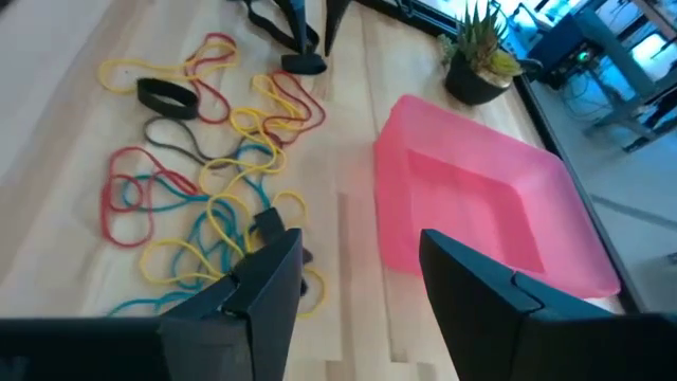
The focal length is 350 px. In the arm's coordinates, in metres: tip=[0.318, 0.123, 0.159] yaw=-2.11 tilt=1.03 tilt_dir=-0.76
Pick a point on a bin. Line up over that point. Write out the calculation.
Bin: pixel (487, 201)
Where the gripper would land: (265, 352)
Offset right in the picture ≈ 0.265 m
Offset up in the picture ≈ 0.202 m
Picture right, in the arm's axes = (cos(yaw), sin(yaw)) = (cos(-2.11), sin(-2.11)) = (-0.513, -0.858)
Picture up, in the arm's axes = (-sin(yaw), cos(yaw)) = (0.858, -0.513)
Move = offset right * picture right + offset up * picture up = 0.265 * (-0.513, -0.858) + 0.202 * (0.858, -0.513) = (0.037, -0.331) m
Target = tip + move = (0.318, 0.123) + (0.037, -0.331) = (0.355, -0.208) m
Length of the move = sqrt(0.037^2 + (-0.331)^2) = 0.333 m
Lined up before the move (within 0.02 m)? 0.333 >= 0.02, so no
